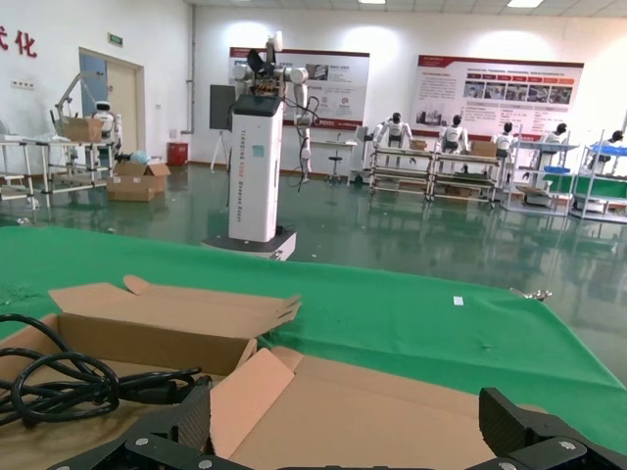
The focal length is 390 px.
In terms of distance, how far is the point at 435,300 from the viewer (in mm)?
689

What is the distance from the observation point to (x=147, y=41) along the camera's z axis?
5963 mm

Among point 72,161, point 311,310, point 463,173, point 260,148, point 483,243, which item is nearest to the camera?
point 311,310

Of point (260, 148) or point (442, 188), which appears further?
point (442, 188)

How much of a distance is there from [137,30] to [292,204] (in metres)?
3.72

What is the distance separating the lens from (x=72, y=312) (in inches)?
18.11

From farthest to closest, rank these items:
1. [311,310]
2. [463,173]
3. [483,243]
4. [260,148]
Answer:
[463,173], [483,243], [260,148], [311,310]

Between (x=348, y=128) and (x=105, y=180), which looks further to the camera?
(x=348, y=128)

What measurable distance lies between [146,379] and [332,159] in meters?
6.43

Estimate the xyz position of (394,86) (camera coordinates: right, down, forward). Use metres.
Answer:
(1.294, -2.480, 6.291)

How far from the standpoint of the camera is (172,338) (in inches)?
17.55

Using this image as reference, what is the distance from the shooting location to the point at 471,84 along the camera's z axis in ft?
19.86

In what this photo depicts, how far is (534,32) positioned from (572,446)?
726.2 centimetres

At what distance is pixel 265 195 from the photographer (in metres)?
2.51

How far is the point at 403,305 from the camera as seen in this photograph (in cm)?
66.6

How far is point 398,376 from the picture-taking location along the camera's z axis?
46.1 centimetres

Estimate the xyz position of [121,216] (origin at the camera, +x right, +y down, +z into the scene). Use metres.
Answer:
(-2.057, -0.217, 4.057)

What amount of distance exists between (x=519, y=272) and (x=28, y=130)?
5.65 meters

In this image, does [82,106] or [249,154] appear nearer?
[249,154]

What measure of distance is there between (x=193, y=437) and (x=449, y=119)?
6.77 m

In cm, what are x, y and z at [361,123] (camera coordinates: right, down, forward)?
(77.6, -190.1, 642.6)

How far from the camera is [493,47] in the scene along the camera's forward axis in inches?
231.95

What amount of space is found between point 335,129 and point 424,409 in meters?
6.47
